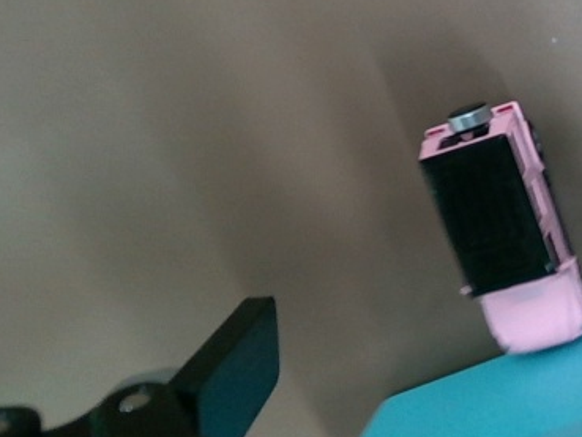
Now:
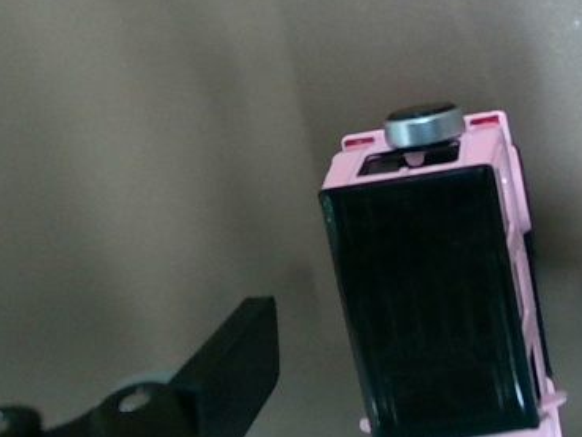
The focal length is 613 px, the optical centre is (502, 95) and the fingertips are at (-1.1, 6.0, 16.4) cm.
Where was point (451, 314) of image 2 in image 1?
[496, 211]
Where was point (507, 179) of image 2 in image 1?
[520, 139]
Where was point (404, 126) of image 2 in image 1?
[458, 120]
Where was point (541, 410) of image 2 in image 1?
[561, 267]
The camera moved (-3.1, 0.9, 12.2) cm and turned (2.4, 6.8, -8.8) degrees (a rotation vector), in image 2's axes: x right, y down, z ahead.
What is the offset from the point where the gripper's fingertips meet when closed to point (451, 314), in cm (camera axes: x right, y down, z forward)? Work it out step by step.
Match in image 1: (496, 211)
Lens distortion: small
With the camera's turn undone = (496, 211) rotated by (-2.4, -6.8, 8.8) degrees = (403, 231)
Shift in y = 231 - 314 = -83 px
Pixels from centre = 231 - 95 = 136 px
Depth = (focal length * move down - pixels from centre * move ahead) / shift = (613 * 0.9 - 136 * 12.2) / (-83) = (551.7 - 1659.2) / (-83) = -1107.5 / (-83) = 13.3 cm
Right of the camera = (x - centre x) * depth / focal length = (451 - 502) * 13.3 / 613 = -1.1 cm
Down from the camera = (y - centre y) * depth / focal length = (314 - 95) * 13.3 / 613 = 4.8 cm
Offset = (right, down, depth) - fingertips = (-1.1, 4.8, 13.3) - (-1.1, 6.0, 16.4) = (0.0, -1.2, -3.1) cm
Would closing now pinch that exact spot? maybe
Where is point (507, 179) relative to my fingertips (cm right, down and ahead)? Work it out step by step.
Match in image 1: (520, 139)
Lens distortion: small
With the camera's turn undone = (520, 139) rotated by (-2.4, -6.8, 8.8) degrees = (438, 162)
Shift in x = 438 - 507 = -69 px
Pixels from centre = 438 - 502 = -64 px
Depth = (focal length * move right - pixels from centre * move ahead) / shift = (613 * (-3.1) - (-64) * 12.2) / (-69) = (-1900.3 - (-780.8)) / (-69) = -1119.5 / (-69) = 16.2 cm
Right of the camera = (x - centre x) * depth / focal length = (507 - 502) * 16.2 / 613 = 0.1 cm
Down from the camera = (y - centre y) * depth / focal length = (179 - 95) * 16.2 / 613 = 2.2 cm
Offset = (right, down, depth) - fingertips = (0.1, 2.2, 16.2) - (-1.1, 6.0, 16.4) = (1.2, -3.8, -0.2) cm
Would closing now pinch that exact spot? no
